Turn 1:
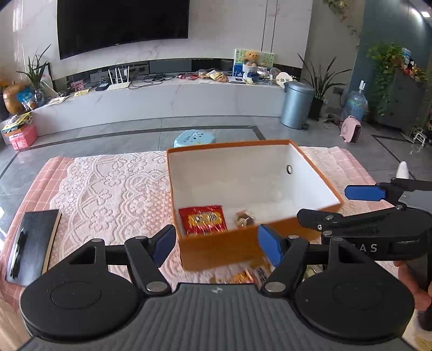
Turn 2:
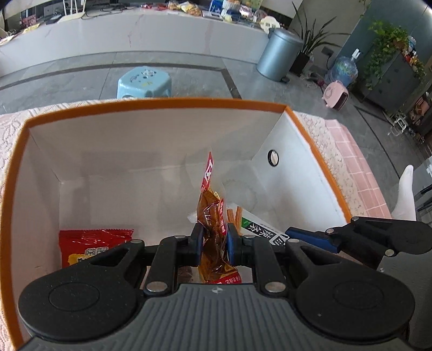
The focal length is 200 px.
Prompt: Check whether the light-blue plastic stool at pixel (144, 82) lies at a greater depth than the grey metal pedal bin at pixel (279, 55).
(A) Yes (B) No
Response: B

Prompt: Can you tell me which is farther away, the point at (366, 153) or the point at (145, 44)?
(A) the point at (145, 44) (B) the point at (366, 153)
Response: B

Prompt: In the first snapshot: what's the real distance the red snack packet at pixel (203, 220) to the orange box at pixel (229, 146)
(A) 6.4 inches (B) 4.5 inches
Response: A

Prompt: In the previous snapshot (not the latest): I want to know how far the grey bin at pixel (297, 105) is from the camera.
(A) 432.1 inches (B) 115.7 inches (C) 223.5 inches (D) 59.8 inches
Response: D

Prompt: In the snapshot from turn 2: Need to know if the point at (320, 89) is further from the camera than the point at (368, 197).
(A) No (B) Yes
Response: B

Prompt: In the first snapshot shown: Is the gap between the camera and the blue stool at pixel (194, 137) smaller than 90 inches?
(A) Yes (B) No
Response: A

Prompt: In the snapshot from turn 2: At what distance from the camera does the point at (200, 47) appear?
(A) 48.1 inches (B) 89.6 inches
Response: A

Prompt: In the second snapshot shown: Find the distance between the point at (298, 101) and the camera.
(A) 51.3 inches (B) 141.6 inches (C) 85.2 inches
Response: A

